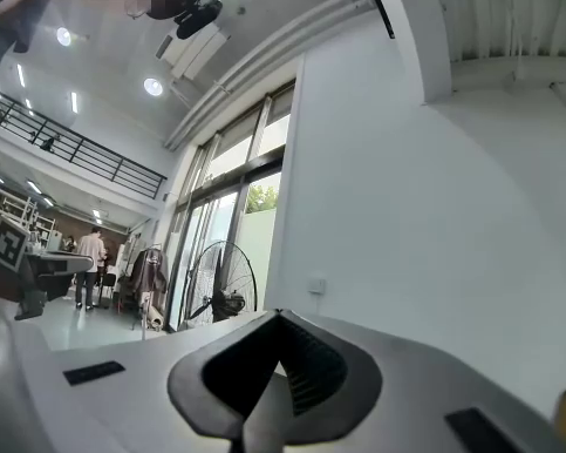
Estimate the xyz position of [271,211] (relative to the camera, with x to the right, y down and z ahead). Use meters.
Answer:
(-0.127, -0.160, 1.919)

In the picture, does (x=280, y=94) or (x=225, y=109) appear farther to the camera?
(x=225, y=109)

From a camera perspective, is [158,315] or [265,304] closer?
[265,304]

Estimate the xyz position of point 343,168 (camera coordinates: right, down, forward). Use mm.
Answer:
(409, -390, 1124)

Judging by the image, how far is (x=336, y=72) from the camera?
1.52 meters

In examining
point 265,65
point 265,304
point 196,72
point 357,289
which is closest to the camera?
point 357,289

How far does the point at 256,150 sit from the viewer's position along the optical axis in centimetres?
255.9

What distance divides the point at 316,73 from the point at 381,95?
1.12m

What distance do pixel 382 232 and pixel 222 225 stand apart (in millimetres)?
2105

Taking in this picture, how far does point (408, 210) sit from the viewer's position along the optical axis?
0.80m

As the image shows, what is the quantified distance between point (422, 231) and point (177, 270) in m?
3.62

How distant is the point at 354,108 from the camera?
47.97 inches

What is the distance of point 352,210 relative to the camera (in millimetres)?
1004

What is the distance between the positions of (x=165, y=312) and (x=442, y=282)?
3.86 m

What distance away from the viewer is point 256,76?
274.7cm

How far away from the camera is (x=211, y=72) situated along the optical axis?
3.11 m

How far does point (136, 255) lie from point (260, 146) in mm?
3822

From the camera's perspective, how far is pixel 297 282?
42.61 inches

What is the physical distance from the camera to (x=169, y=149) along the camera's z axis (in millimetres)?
4705

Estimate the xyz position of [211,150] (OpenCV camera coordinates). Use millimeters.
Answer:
(-1699, -1797, 3858)

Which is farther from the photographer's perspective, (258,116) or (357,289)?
(258,116)

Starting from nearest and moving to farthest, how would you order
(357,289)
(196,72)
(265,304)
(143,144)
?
(357,289) < (265,304) < (196,72) < (143,144)

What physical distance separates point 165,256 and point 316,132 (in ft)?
10.78
